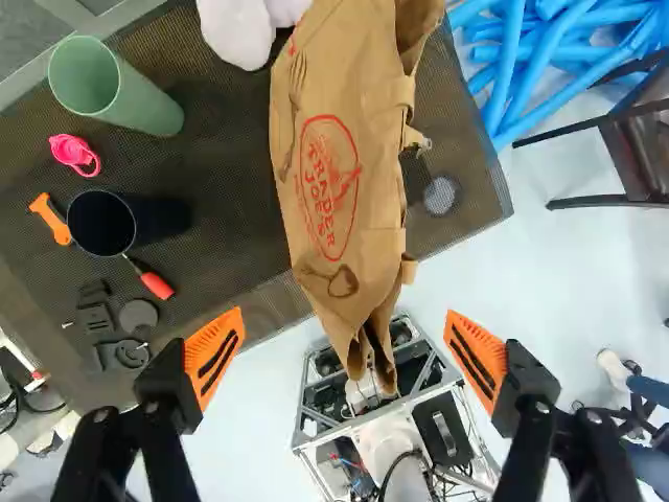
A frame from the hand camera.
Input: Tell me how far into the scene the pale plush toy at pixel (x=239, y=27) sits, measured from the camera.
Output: 12.5 inches
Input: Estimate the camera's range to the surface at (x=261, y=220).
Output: 19.7 inches
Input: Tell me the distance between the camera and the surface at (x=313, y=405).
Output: 35.6 inches
